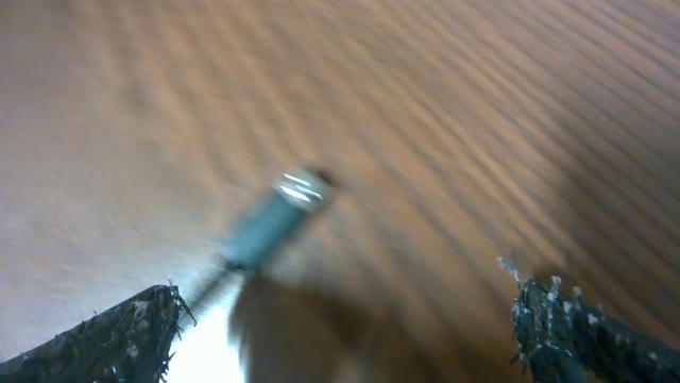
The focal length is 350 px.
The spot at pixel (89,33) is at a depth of 16.0 cm.
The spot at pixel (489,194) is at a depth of 11.6 cm.
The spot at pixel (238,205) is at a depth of 12.7 cm.
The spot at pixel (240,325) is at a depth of 11.5 cm.
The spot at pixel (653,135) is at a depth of 11.5 cm.
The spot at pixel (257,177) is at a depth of 12.9 cm.
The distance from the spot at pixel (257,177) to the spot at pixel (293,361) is 6.5 cm.
